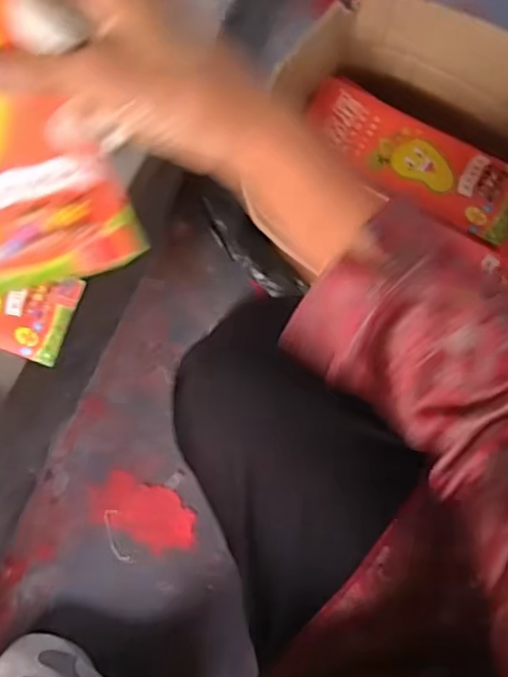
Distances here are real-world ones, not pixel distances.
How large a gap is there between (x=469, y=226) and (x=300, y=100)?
0.713ft

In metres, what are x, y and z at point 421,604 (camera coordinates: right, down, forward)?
(0.087, 0.135, 0.318)

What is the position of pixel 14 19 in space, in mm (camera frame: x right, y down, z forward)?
(-89, -120, 225)

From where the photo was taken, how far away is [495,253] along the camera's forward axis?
0.591 metres

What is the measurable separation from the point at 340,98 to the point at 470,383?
47.4cm

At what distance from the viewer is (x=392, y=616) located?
322mm

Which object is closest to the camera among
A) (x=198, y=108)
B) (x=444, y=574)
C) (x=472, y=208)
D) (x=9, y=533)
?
(x=198, y=108)

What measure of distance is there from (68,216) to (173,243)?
0.522 meters

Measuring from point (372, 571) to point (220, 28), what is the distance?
1.952ft

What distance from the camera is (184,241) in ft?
2.678

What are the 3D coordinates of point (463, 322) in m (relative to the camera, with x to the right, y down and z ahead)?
(0.090, -0.007, 0.254)

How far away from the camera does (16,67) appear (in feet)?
0.768

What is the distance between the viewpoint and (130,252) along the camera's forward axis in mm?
318

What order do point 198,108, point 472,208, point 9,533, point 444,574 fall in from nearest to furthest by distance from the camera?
point 198,108 → point 444,574 → point 472,208 → point 9,533

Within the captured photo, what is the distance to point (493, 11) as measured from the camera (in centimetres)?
88.7

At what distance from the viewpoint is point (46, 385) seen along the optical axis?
0.693 m

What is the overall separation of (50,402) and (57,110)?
50.6 centimetres

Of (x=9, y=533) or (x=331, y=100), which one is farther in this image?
(x=9, y=533)

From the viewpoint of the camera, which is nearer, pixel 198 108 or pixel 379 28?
pixel 198 108

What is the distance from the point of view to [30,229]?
0.298 meters

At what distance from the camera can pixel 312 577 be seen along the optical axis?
0.348 metres

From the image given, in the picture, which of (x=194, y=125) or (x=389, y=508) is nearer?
(x=194, y=125)

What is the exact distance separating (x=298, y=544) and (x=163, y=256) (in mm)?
537
